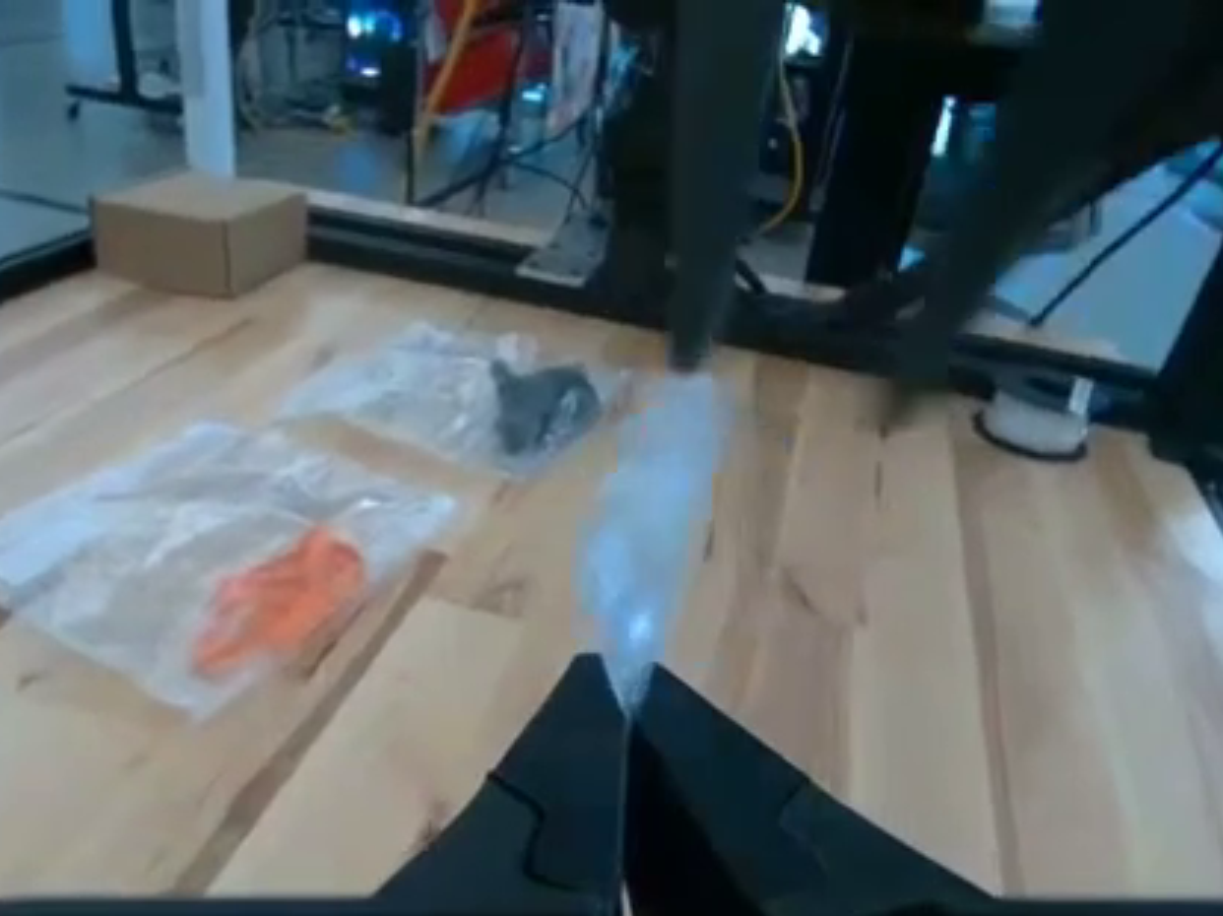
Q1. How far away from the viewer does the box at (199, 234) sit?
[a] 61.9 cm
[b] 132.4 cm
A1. a

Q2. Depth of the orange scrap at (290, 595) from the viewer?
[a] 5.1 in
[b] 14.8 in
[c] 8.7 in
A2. b

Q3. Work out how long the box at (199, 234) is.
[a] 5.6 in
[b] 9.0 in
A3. a

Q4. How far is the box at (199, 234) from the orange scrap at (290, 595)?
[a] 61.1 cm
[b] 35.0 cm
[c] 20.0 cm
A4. b

